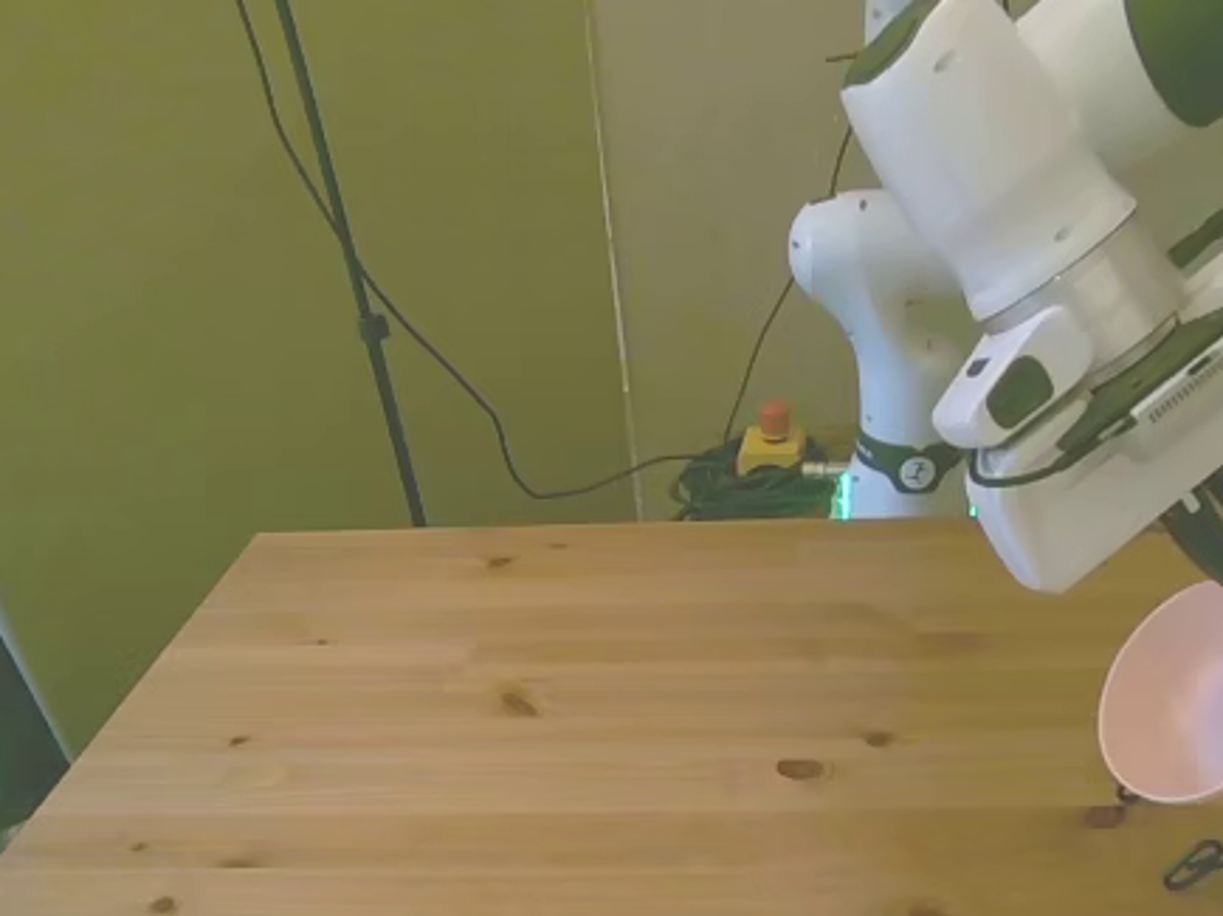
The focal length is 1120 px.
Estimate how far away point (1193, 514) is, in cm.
53.9
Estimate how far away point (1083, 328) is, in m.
0.489
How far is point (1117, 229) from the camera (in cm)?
48.8
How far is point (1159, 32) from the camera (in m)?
0.486
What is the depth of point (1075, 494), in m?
0.524
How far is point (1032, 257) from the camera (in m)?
0.485
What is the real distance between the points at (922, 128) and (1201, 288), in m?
0.153
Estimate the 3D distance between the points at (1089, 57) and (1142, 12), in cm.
2.8
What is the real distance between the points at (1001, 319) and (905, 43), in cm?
12.3
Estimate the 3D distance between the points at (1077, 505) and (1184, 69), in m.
0.196
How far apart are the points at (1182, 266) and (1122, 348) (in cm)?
7.0
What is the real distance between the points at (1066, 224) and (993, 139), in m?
0.048
